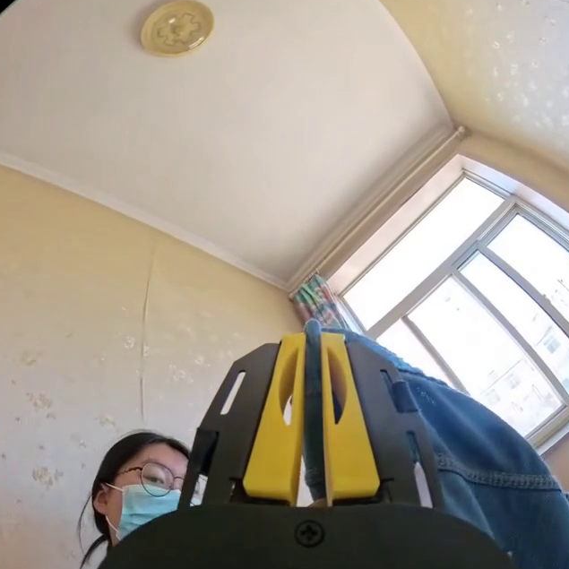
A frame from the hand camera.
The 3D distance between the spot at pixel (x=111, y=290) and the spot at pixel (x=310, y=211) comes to 1.38 metres.
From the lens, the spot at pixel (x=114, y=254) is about 1.02 metres away.
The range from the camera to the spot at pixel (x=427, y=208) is 1.70 metres.
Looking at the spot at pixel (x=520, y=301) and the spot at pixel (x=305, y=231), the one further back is the spot at pixel (x=305, y=231).
